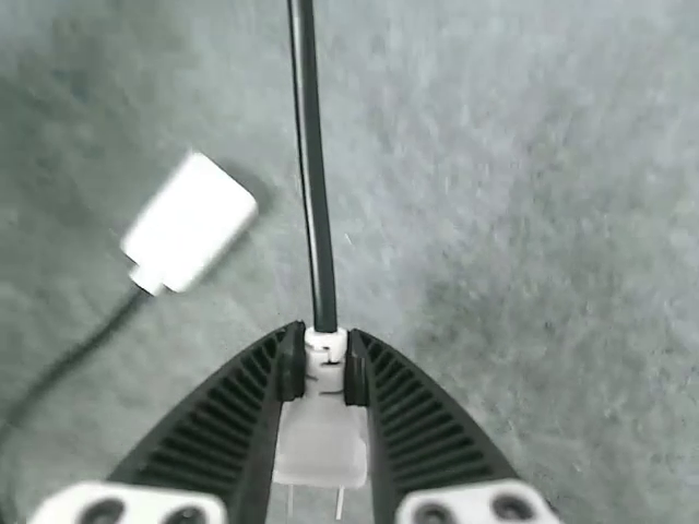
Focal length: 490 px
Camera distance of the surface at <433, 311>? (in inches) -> 8.9 in
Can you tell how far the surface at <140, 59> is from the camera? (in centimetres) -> 20.9 cm
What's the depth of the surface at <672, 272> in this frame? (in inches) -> 9.6 in
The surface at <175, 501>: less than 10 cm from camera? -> yes
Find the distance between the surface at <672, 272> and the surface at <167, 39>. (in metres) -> 0.258 m
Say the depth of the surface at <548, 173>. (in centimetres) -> 23.5 cm
